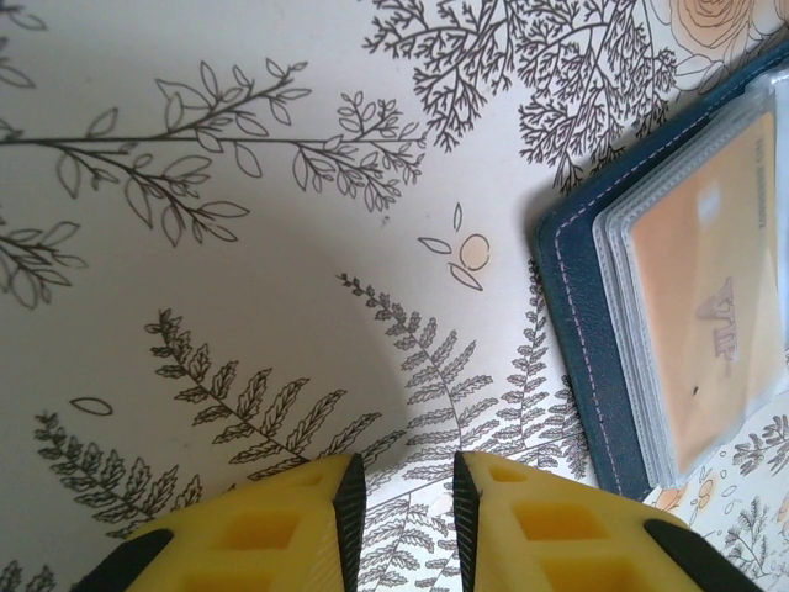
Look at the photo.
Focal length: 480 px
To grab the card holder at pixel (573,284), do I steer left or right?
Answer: right
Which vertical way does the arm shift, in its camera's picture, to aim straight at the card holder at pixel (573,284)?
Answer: up
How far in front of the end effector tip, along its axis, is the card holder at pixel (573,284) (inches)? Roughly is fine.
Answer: 1
